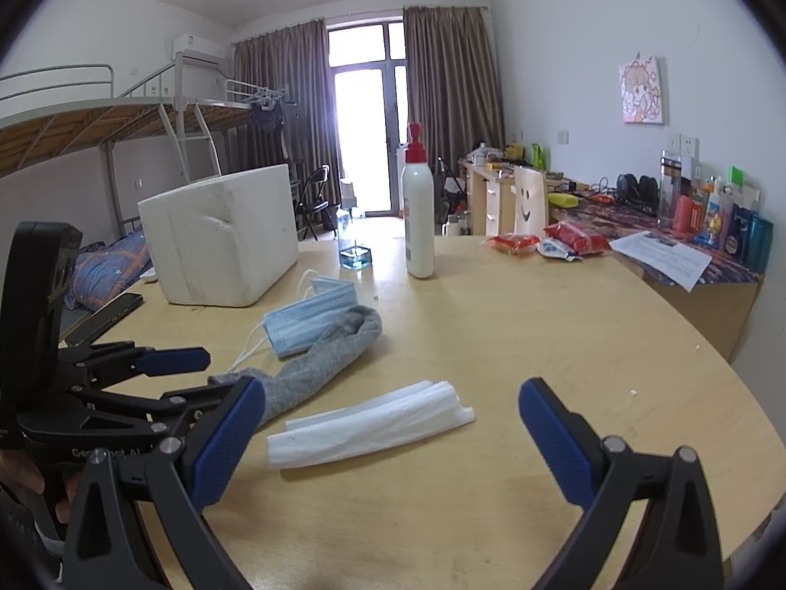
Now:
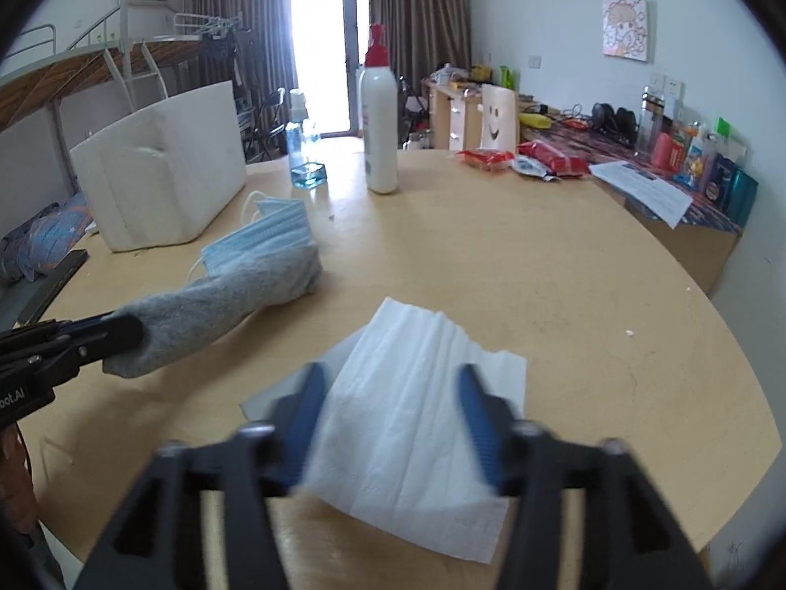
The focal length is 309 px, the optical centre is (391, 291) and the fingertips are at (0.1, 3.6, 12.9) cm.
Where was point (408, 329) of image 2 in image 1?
[437, 396]
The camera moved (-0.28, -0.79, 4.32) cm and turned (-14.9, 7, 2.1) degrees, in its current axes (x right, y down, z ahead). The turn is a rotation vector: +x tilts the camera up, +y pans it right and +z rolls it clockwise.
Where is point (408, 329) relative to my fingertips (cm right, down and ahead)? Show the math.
Same point in image 1: (437, 396)
Lens distortion: too large to triangulate
Depth: about 17.1 cm
Right of the camera = (x - centre x) * depth / focal length = (408 - 391) * 17.1 / 309 = 0.9 cm
Down from the camera = (y - centre y) * depth / focal length = (329 - 291) * 17.1 / 309 = 2.1 cm
From the fingertips = (right, down, depth) - fingertips = (0.9, 2.1, 17.1) - (0.1, 3.6, 12.9) = (0.8, -1.5, 4.2) cm
Is that point where the fingertips would close? no
